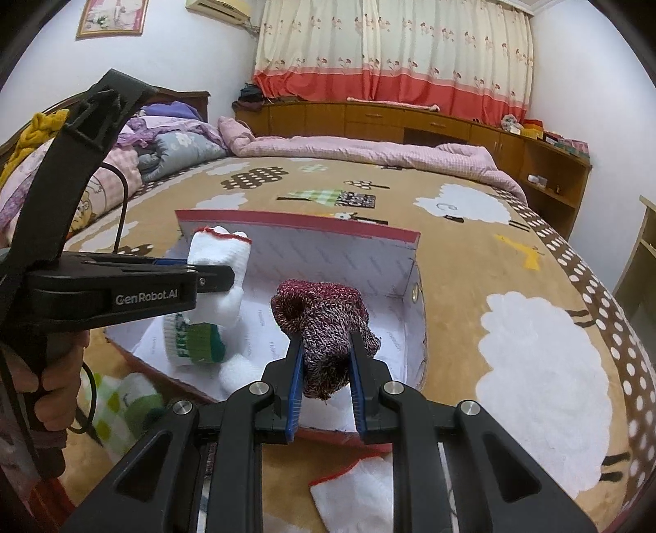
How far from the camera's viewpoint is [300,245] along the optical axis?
25.1 centimetres

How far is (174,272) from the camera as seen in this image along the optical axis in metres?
0.096

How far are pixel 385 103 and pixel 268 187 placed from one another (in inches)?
71.92

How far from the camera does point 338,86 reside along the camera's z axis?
2.019 metres

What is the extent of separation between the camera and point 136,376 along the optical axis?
0.146 meters

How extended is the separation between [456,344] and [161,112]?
151.2 centimetres

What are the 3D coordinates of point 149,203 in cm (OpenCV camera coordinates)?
(-57.6, -23.1, 64.0)

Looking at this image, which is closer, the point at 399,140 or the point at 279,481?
the point at 279,481

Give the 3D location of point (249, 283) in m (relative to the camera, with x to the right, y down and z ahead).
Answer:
(-0.094, 0.009, 0.290)

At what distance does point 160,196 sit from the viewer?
2.262 feet

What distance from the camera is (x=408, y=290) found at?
0.240 meters

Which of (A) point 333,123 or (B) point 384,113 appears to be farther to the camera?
(A) point 333,123

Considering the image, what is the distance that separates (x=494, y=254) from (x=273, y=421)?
450mm

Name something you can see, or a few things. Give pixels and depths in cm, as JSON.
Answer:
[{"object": "maroon sock", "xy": [324, 320], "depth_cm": 11.9}, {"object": "loose white sock", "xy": [357, 488], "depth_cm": 11.2}, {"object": "green-banded sock", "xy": [197, 340], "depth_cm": 18.6}]

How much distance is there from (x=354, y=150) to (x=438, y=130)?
1.428m

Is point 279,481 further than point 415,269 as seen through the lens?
No

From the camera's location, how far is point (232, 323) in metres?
0.182

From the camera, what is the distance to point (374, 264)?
0.797 feet
